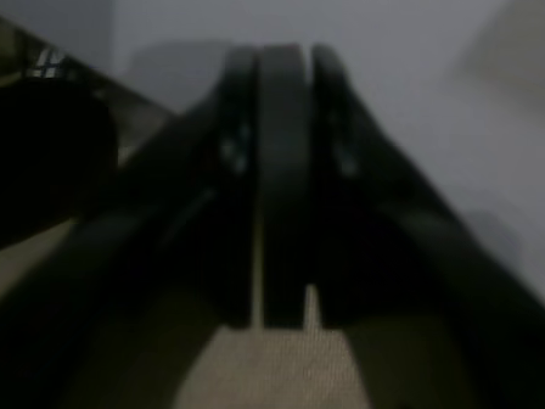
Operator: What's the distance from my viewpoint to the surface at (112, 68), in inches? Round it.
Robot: 7 in
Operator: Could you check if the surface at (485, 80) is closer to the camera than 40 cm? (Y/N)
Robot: Y
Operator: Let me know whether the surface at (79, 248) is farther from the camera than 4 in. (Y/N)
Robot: N
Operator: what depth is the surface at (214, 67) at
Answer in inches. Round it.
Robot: 6 in
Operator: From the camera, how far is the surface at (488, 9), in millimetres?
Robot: 145 mm
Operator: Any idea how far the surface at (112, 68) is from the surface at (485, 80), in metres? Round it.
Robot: 0.09 m
